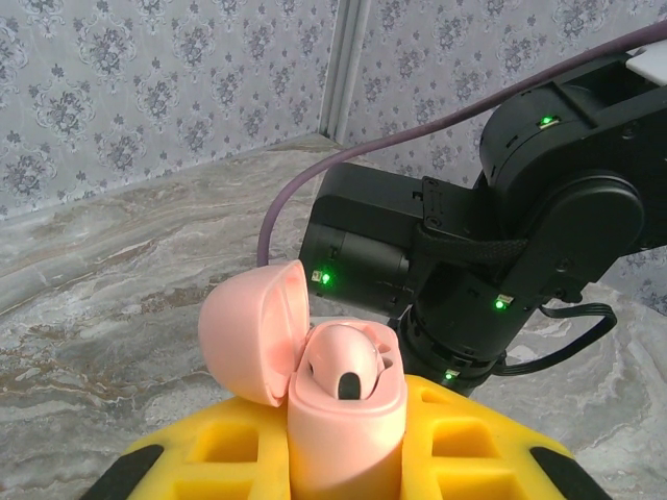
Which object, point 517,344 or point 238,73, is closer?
point 517,344

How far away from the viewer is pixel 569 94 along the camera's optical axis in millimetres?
151

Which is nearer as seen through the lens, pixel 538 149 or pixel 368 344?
pixel 368 344

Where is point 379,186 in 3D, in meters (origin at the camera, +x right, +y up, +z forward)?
(0.022, 0.029, 0.188)

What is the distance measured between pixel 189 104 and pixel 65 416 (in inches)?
16.76

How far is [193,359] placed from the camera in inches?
14.19

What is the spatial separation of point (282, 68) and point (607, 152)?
2.060 feet

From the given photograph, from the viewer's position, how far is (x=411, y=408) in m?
0.07

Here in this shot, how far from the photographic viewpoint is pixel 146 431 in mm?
306

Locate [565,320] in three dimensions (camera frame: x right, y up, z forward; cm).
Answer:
(28.5, -8.5, 49.4)

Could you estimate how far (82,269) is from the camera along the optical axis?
417 mm

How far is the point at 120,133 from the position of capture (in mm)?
514

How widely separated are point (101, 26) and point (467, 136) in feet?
1.76

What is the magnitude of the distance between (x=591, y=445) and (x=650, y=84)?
13.62 inches

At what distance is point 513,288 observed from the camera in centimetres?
17.3

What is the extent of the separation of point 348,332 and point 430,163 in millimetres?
724

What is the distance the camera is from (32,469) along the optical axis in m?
0.27

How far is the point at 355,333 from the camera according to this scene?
0.207ft

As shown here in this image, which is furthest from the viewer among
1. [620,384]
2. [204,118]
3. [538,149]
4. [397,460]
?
[204,118]

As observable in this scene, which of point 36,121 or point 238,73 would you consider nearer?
point 36,121

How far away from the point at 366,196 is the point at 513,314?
0.280ft

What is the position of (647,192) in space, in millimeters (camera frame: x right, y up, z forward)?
(116, 21, 148)

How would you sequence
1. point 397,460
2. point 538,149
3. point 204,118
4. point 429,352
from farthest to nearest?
point 204,118 → point 429,352 → point 538,149 → point 397,460
